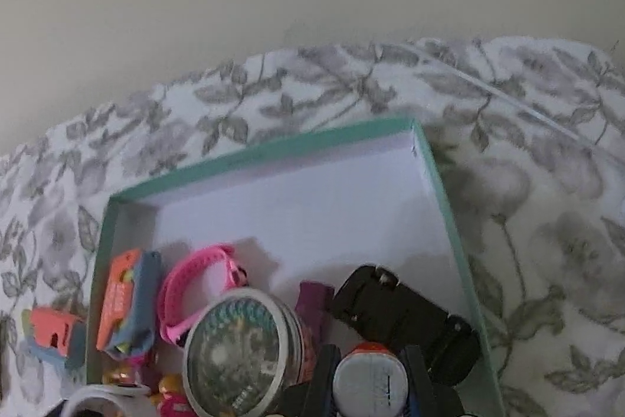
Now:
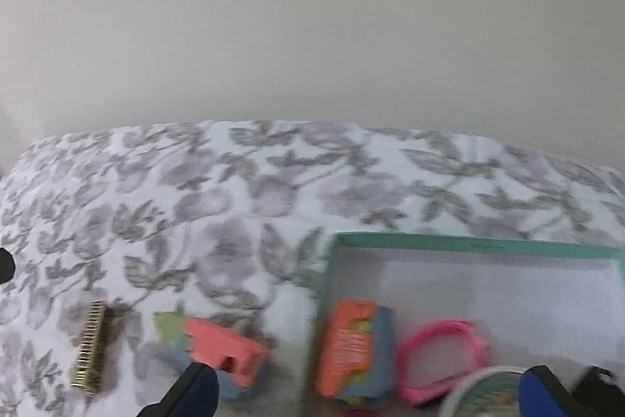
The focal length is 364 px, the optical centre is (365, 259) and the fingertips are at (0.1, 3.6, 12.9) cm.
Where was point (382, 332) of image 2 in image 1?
[141, 277]
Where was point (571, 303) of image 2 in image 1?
[356, 195]
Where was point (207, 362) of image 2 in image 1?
[43, 343]
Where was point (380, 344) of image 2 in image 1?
[137, 290]
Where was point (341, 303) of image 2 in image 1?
[116, 259]
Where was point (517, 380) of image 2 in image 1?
[244, 301]
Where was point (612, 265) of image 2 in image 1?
[409, 139]
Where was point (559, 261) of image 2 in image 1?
[336, 152]
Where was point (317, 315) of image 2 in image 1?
[95, 276]
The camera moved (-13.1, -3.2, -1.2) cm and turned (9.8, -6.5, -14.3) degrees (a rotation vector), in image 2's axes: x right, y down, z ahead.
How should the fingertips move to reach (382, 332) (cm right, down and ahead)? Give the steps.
Same point in image 1: (141, 277)
Lens distortion: too large to triangulate
Estimated depth ≈ 22.3 cm
Right of the camera = (x − centre x) × depth / focal length = (382 − 365) × 22.3 / 364 = 1.0 cm
Down from the camera = (y − centre y) × depth / focal length = (332 − 259) × 22.3 / 364 = 4.5 cm
Offset = (right, down, depth) − fingertips = (1.0, 4.5, 22.3) − (0.1, 3.6, 12.9) = (0.9, 0.9, 9.4) cm
If I closed now, would that point be between the fingertips? no
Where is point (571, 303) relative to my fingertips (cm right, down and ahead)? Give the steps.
Same point in image 1: (356, 195)
Lens distortion: too large to triangulate
Estimated depth ≈ 24.4 cm
Right of the camera ≈ 15.7 cm
Down from the camera ≈ 3.3 cm
Offset = (right, down, depth) − fingertips = (15.7, 3.3, 24.4) − (0.1, 3.6, 12.9) = (15.6, -0.3, 11.5) cm
If I closed now, would that point be between the fingertips? no
